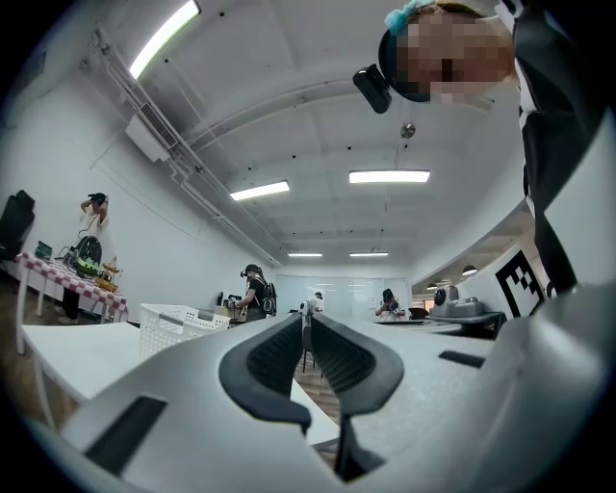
<question>Estimate the camera's range to the point at (273, 244).</question>
<answer>~19.1 feet</answer>
<question>Can you tell me whether the point at (254, 178) or the point at (343, 205) is closer to the camera?</question>
<answer>the point at (254, 178)</answer>
<question>Find the real distance, not the image one, between the point at (218, 161) and the point at (404, 157).</question>
<answer>~12.4 feet</answer>
<question>What's the distance from my viewpoint to the point at (218, 161)?</question>
<answer>~8.6 feet</answer>
<question>Would you say the point at (193, 246) sits under 20 feet away from the camera? (Y/N)</question>
<answer>Y</answer>
<question>Estimate the true distance between the point at (273, 244) and the point at (193, 246).</question>
<answer>~10.6 feet</answer>
<question>Quick one: the point at (428, 190) or the point at (404, 157), which is farther out from the camera?</question>
<answer>the point at (428, 190)</answer>
